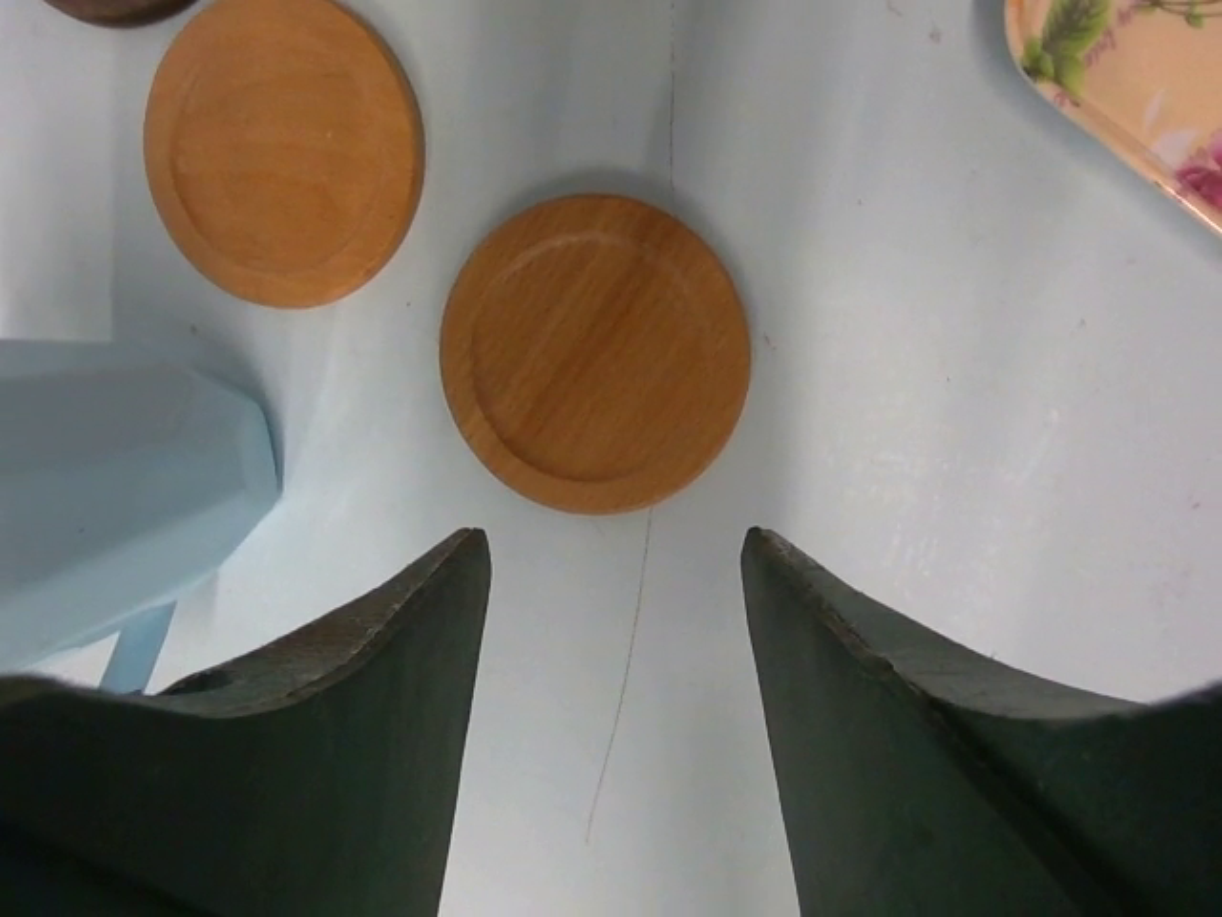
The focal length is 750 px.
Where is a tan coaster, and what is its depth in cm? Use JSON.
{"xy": [596, 348], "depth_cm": 21.0}
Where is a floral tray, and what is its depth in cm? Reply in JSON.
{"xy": [1131, 67], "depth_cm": 17.5}
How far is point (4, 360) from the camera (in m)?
0.162
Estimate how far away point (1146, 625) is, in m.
0.199
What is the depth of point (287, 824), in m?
0.063
